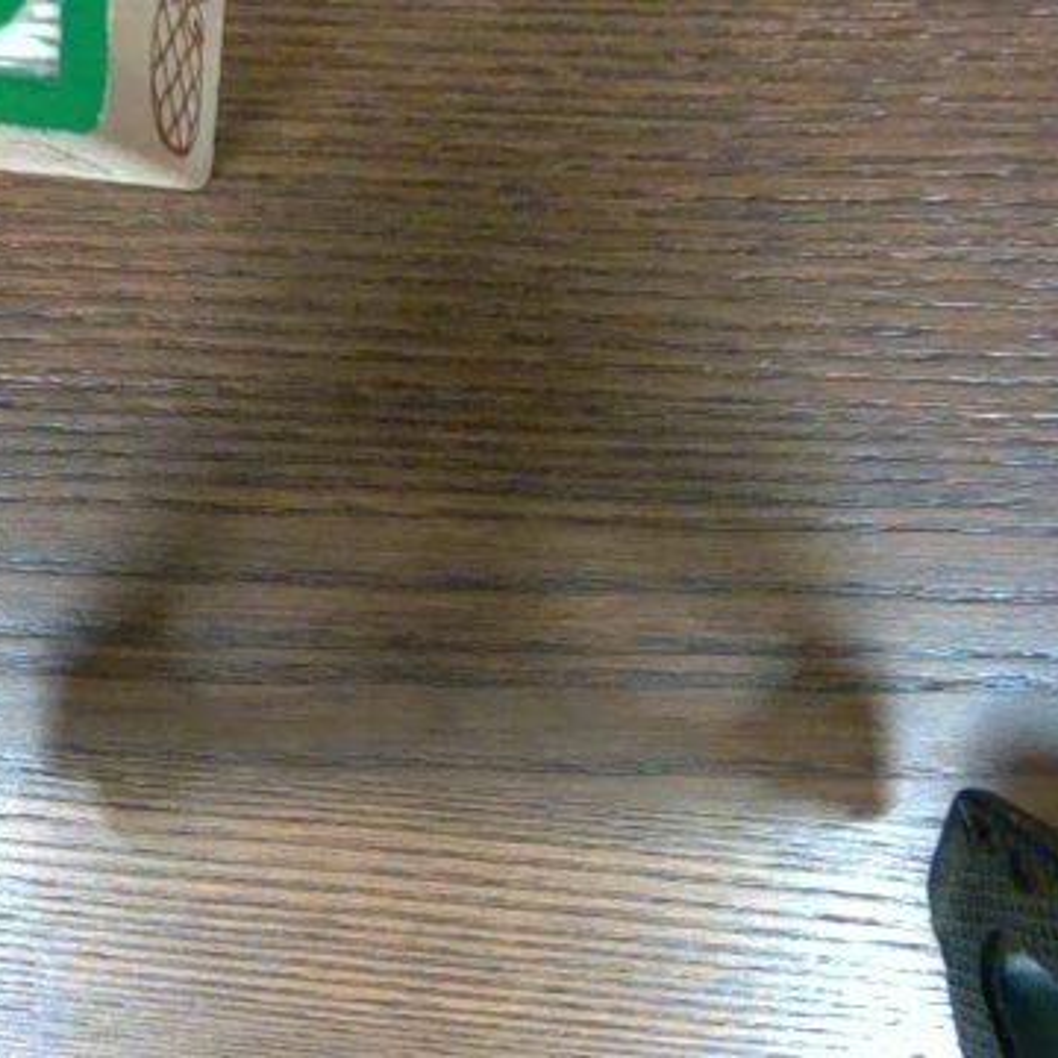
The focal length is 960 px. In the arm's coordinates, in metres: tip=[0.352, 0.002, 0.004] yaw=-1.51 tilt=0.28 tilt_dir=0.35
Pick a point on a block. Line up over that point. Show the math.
Block: pixel (27, 86)
Going straight down, the gripper lands at: (403, 805)
Offset right in the picture ≈ -0.024 m
Offset up in the picture ≈ 0.069 m
Picture right, in the arm's axes = (cos(yaw), sin(yaw)) = (cos(-1.51), sin(-1.51)) = (0.061, -0.998)
Picture up, in the arm's axes = (-sin(yaw), cos(yaw)) = (0.998, 0.061)
Move = offset right × picture right + offset up × picture up = -0.024 × (0.061, -0.998) + 0.069 × (0.998, 0.061) = (0.067, 0.028) m
Goal = tip + move = (0.352, 0.002) + (0.067, 0.028) = (0.419, 0.030) m
Distance to move = √(0.067² + 0.028²) = 0.073 m
Lined up before moving (within 0.02 m)? 0.073 ≥ 0.02, so no
